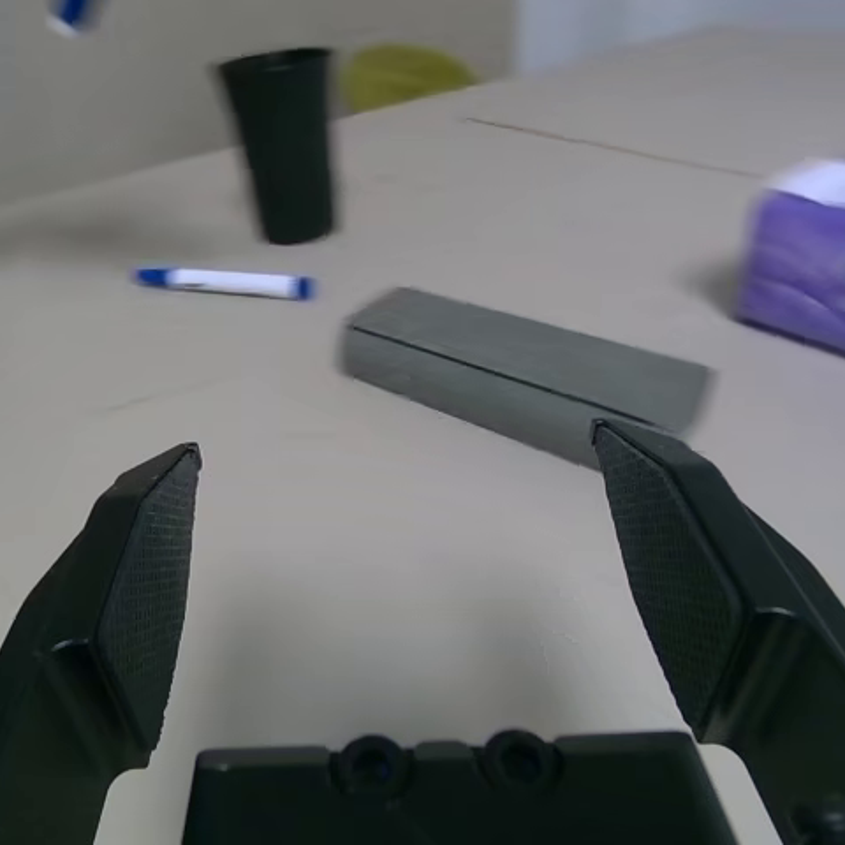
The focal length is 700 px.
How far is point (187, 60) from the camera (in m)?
0.968
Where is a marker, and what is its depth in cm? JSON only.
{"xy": [155, 277], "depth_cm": 46.9}
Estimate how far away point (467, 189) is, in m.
0.564
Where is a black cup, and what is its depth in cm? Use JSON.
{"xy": [277, 92], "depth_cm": 44.5}
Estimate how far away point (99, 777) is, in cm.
8.8
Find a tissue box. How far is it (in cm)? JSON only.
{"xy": [833, 254], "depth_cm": 29.5}
